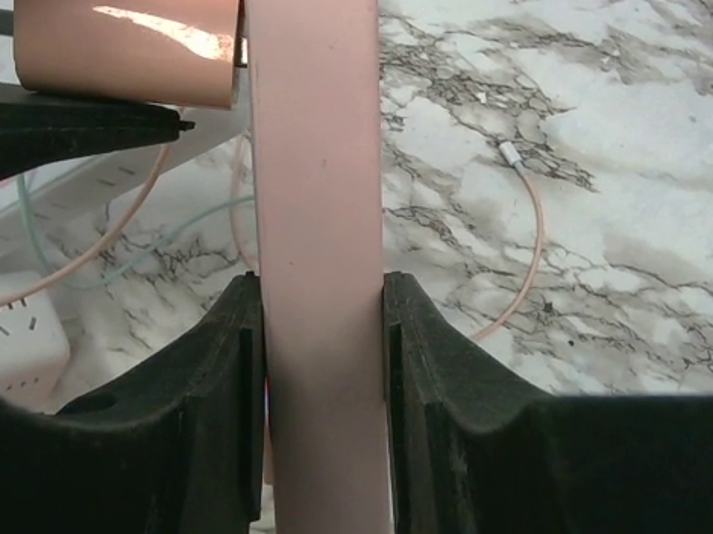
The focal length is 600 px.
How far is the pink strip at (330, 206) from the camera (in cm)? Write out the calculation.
Physical size ~ 2.5 cm
Edge pixels: (259, 209), (380, 205)
Size in the image = sqrt((380 - 259)**2 + (209 - 205)**2) = 121 px
Distance = focal length * physical size / size in the image = 600 * 2.5 / 121 = 12.4 cm
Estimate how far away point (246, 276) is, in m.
0.140
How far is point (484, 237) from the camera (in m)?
0.349
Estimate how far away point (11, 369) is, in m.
0.284
